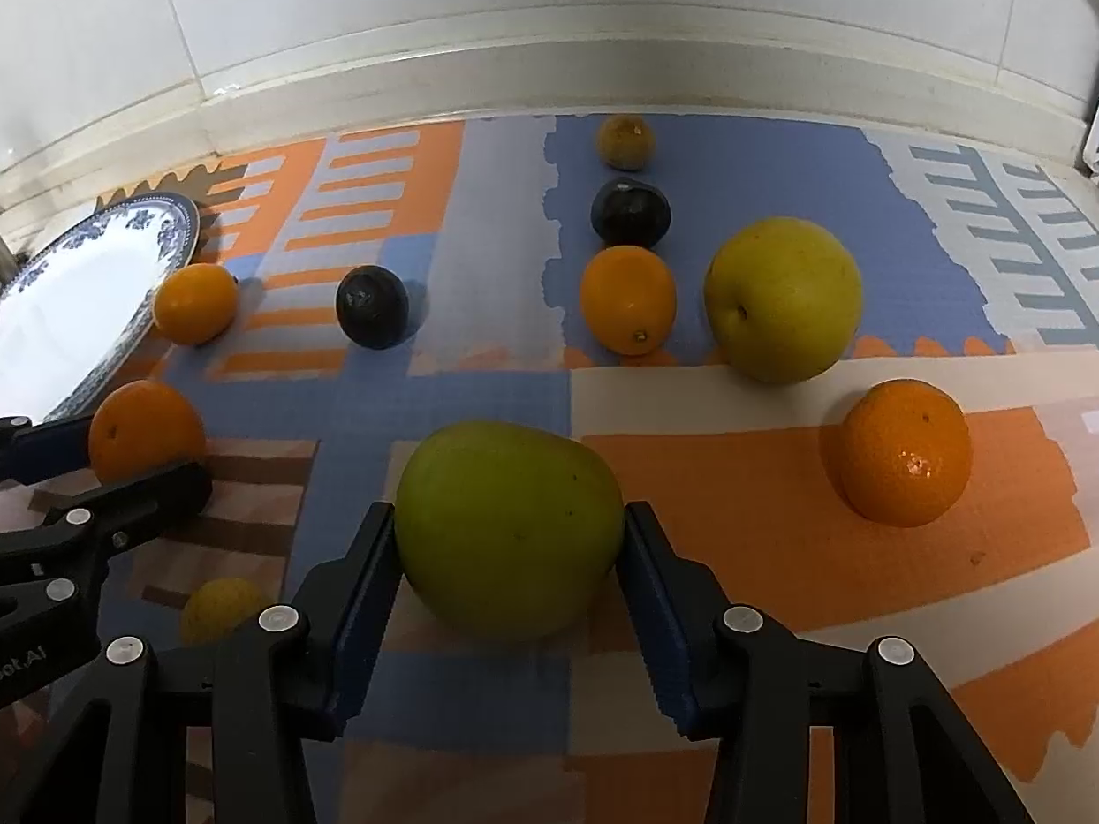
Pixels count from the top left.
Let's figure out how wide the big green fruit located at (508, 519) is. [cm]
4.4
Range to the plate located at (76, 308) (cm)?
23.3
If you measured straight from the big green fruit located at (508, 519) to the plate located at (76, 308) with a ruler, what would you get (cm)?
28.6
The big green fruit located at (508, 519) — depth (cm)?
9.4
